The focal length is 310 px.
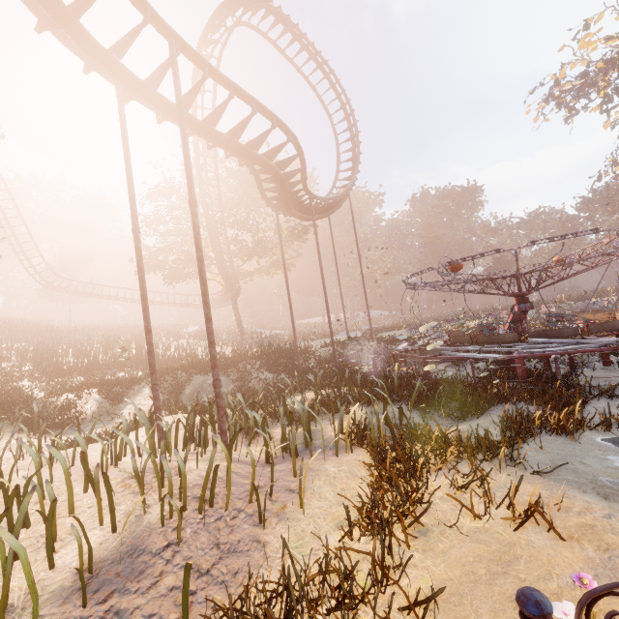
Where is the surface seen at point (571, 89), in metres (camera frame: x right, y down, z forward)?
(25.19, -21.18, 29.80)

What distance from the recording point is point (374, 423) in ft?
24.6

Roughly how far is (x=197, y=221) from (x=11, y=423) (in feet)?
35.0

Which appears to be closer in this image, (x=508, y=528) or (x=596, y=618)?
(x=596, y=618)

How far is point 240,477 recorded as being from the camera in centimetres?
544

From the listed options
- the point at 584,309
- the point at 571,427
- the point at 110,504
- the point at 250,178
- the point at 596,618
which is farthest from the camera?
the point at 584,309

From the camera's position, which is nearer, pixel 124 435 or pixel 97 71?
pixel 124 435

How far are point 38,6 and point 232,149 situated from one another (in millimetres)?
4807

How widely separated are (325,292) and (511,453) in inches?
489

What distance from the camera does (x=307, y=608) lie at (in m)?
2.86

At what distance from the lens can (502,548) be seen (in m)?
3.25

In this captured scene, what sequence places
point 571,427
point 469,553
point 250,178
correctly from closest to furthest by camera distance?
point 469,553 < point 571,427 < point 250,178

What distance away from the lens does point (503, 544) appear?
3318 mm

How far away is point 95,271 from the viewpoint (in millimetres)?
74938

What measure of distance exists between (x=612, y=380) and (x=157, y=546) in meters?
12.5

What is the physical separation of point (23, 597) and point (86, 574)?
0.53 meters

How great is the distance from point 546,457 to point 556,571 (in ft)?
7.94

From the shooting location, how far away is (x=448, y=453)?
17.0ft

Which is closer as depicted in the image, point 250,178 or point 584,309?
point 250,178

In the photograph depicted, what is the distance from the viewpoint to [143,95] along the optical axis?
7445 mm

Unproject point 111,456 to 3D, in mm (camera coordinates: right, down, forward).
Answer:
(-3897, 2906, 6098)

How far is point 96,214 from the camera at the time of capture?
254 feet

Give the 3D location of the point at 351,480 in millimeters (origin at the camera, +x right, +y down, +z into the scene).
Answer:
(721, 2924, 5301)
